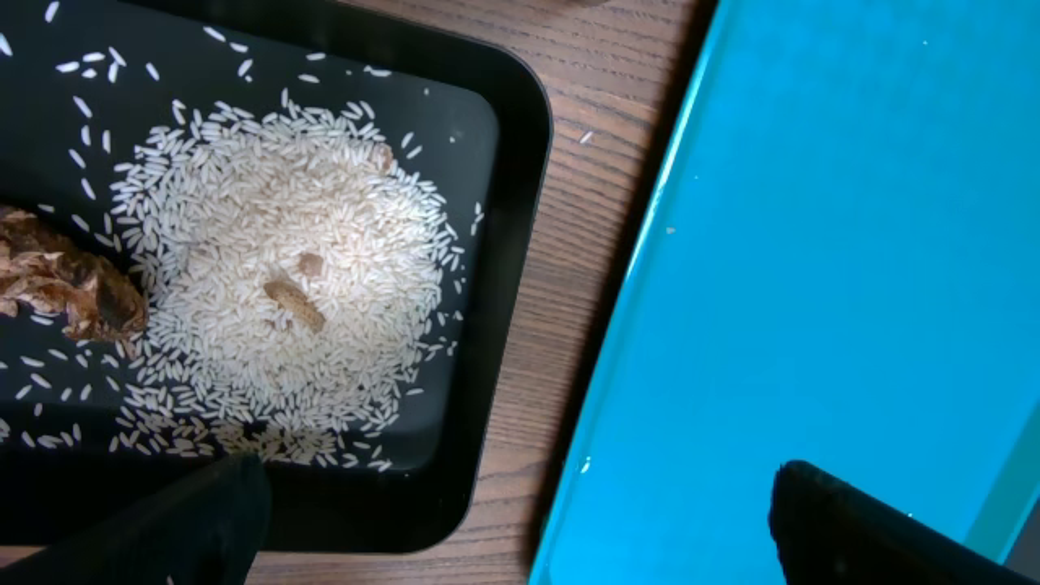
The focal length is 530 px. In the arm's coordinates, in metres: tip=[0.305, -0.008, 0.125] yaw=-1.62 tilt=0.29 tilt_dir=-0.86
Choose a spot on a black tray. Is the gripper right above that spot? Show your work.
Black tray: at (467, 96)
Going straight down, the gripper lands at: (451, 296)
Gap right in the picture ≈ 0.008 m
Gap up in the picture ≈ 0.078 m
Picture right, in the arm's axes = (cos(yaw), sin(yaw)) = (cos(-1.62), sin(-1.62)) = (-0.049, -0.999)
Picture up, in the arm's axes = (-sin(yaw), cos(yaw)) = (0.999, -0.049)
Move = gap right × picture right + gap up × picture up = 0.008 × (-0.049, -0.999) + 0.078 × (0.999, -0.049) = (0.078, -0.012) m
New position = tip + move = (0.305, -0.008) + (0.078, -0.012) = (0.383, -0.020) m
Distance to move = √(0.078² + (-0.012)²) = 0.079 m
Lined up (within 0.02 m)? 0.079 ≥ 0.02, so no
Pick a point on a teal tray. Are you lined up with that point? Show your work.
Teal tray: at (821, 342)
Going straight down, the gripper lands at: (451, 296)
Gap right in the picture ≈ 0.189 m
Gap up in the picture ≈ -0.035 m
Picture right, in the arm's axes = (cos(yaw), sin(yaw)) = (cos(-1.62), sin(-1.62)) = (-0.049, -0.999)
Picture up, in the arm's axes = (-sin(yaw), cos(yaw)) = (0.999, -0.049)
Move = gap right × picture right + gap up × picture up = 0.189 × (-0.049, -0.999) + (-0.035) × (0.999, -0.049) = (-0.044, -0.187) m
New position = tip + move = (0.305, -0.008) + (-0.044, -0.187) = (0.261, -0.195) m
Distance to move = √((-0.044)² + (-0.187)²) = 0.192 m
Lined up (within 0.02 m)? 0.192 ≥ 0.02, so no
